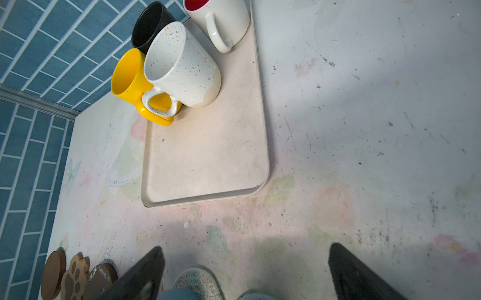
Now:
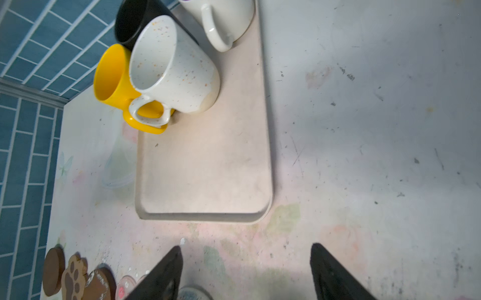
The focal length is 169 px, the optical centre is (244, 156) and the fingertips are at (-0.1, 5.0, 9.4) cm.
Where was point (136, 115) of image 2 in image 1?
[147, 104]
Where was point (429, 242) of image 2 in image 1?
[407, 190]
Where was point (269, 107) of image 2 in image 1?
[264, 96]
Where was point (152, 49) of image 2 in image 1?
[163, 52]
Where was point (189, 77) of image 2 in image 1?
[195, 70]
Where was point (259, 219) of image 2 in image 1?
[256, 191]
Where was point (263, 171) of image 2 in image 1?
[261, 150]
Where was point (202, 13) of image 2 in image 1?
[206, 20]
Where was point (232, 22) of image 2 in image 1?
[231, 29]
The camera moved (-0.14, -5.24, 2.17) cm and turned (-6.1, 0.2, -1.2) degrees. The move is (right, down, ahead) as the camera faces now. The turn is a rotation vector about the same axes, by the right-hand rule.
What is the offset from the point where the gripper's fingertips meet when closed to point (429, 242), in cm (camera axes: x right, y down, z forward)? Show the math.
Same point in image 1: (407, 190)
Lens distortion: small
Corrected for the turn = (407, 190) rotated by (6.1, -0.2, 1.2) degrees = (403, 175)
Shift in y = 175 − 242 = -67 px
Pixels from centre = 175 − 156 = 19 px
Depth = (focal length × move down − pixels from centre × move ahead) / shift = (169 × (-5.24) − 19 × 2.17) / (-67) = (-885.56 − 41.23) / (-67) = -926.79 / (-67) = 13.8 cm
Right of the camera ≈ 15.1 cm
Down from the camera ≈ 6.5 cm
Offset = (right, down, depth) − fingertips = (15.1, 6.5, 13.8) − (-0.1, 5.0, 9.4) = (15.2, 1.5, 4.4) cm
Between the fingers? no
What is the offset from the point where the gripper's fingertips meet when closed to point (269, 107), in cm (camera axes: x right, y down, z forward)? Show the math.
Same point in image 1: (264, 96)
Lens distortion: small
Corrected for the turn = (264, 96) rotated by (6.1, -0.2, 1.2) degrees = (266, 75)
Shift in y = 75 − 107 = -32 px
Pixels from centre = 75 − 156 = -81 px
Depth = (focal length × move down − pixels from centre × move ahead) / shift = (169 × (-5.24) − (-81) × 2.17) / (-32) = (-885.56 − (-175.77)) / (-32) = -709.79 / (-32) = 22.2 cm
Right of the camera ≈ 3.2 cm
Down from the camera ≈ -6.1 cm
Offset = (right, down, depth) − fingertips = (3.2, -6.1, 22.2) − (-0.1, 5.0, 9.4) = (3.3, -11.1, 12.8) cm
Between the fingers? no
